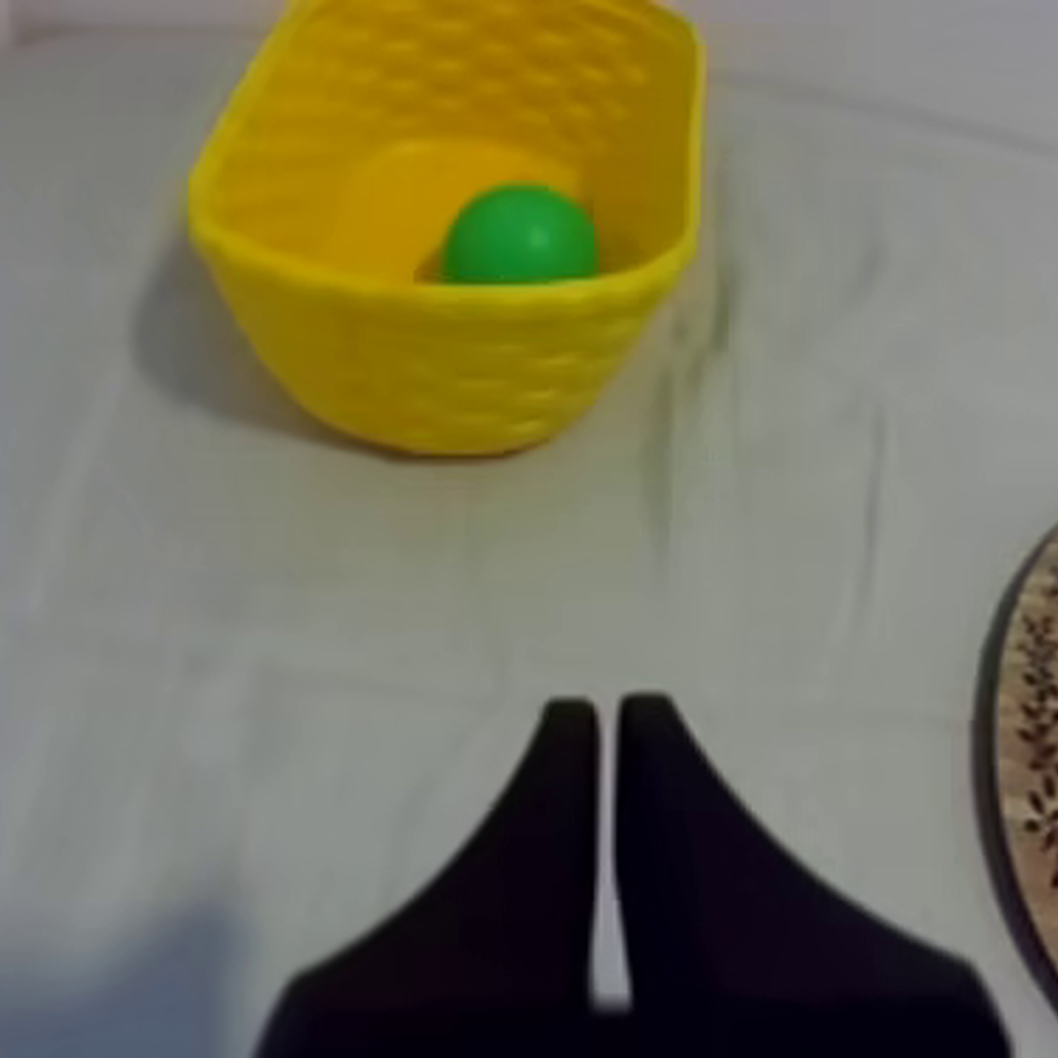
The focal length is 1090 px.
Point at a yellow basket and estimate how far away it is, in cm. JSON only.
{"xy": [448, 367], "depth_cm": 39.1}
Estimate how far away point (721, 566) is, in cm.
45.3
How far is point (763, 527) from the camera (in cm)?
46.6
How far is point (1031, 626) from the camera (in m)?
0.440
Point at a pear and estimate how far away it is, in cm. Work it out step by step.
Pixel: (519, 234)
Edges: (445, 234), (595, 234)
Apparent size = 595 - 445 = 150 px
Physical size ~ 6.5 cm
Depth = focal length * physical size / apparent size = 1090 * 6.5 / 150 = 47.2 cm
